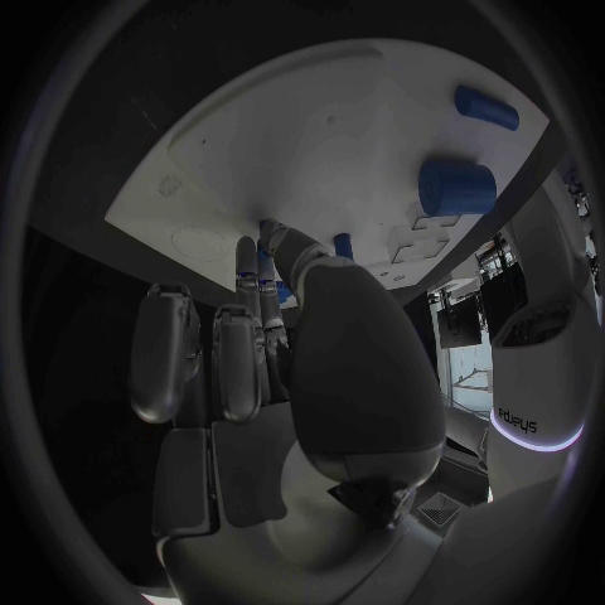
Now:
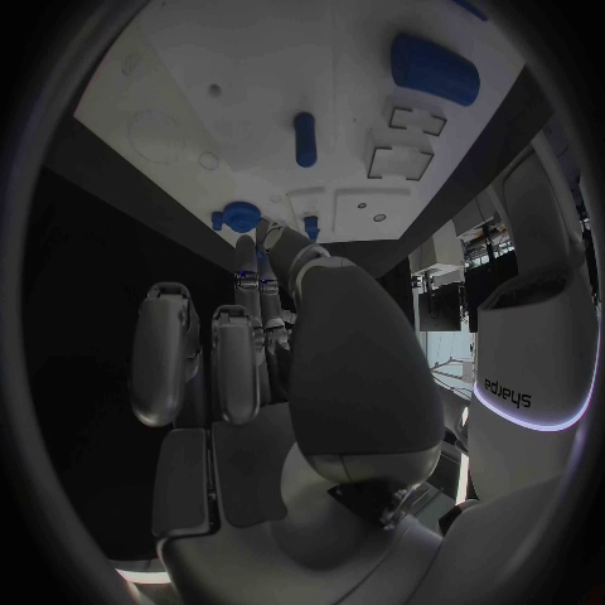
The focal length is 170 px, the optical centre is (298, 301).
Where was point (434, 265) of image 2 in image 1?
[450, 281]
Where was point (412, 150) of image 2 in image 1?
[431, 241]
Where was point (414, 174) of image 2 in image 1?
[431, 253]
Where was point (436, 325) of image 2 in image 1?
[457, 341]
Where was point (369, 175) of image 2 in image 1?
[393, 262]
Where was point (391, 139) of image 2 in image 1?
[413, 237]
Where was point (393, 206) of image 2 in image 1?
[412, 268]
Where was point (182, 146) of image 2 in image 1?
[225, 249]
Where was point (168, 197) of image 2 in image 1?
[208, 279]
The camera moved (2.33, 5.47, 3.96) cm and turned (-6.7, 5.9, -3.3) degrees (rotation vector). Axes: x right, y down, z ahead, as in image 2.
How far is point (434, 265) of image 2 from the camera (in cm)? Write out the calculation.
Same point in image 1: (450, 281)
Lens distortion: too large to triangulate
Depth by eye ≈ 121.4 cm
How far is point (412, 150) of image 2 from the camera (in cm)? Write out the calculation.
Same point in image 1: (431, 241)
Lens distortion: too large to triangulate
Depth by eye ≈ 11.9 cm
